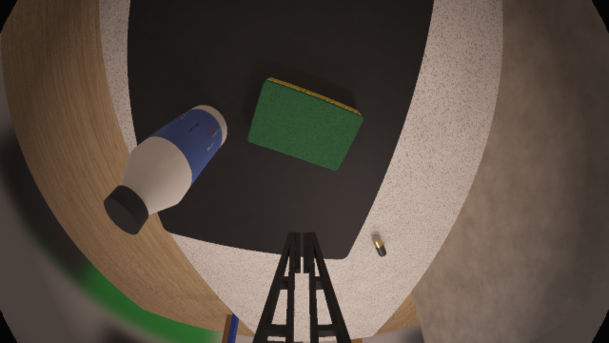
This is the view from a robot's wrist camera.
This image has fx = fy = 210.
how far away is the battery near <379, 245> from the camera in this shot about 29.2 cm
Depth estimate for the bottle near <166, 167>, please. about 11.5 cm
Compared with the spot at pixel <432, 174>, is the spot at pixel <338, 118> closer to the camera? yes
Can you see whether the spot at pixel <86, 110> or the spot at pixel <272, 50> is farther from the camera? the spot at pixel <86, 110>
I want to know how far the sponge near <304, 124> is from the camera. about 18.3 cm
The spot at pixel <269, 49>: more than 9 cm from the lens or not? yes
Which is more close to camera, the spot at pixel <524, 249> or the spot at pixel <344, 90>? the spot at pixel <344, 90>
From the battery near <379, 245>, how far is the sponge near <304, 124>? about 22.2 cm
